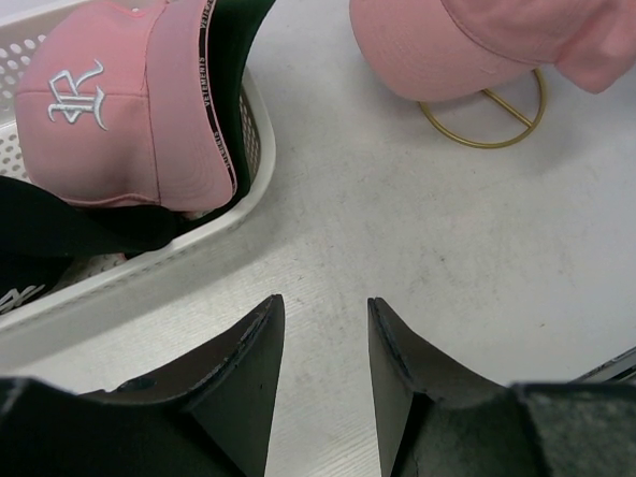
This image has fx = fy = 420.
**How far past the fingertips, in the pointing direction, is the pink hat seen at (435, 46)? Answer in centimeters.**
The along-axis distance from the fingertips to the pink hat seen at (435, 46) works out to 26.1 centimeters.

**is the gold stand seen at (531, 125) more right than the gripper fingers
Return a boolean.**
True

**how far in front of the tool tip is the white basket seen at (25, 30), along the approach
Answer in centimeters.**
The approach-axis offset between the TCP and the white basket seen at (25, 30) is 28.2 centimeters.

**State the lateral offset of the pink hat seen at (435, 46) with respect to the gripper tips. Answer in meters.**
To be in line with the pink hat seen at (435, 46), the fingertips should slide 0.076 meters to the right.

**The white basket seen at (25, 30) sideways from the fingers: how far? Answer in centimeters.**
Seen from the wrist camera, the white basket seen at (25, 30) is offset from the fingertips by 26.4 centimeters to the left.

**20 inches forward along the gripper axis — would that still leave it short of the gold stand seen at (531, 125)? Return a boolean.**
False

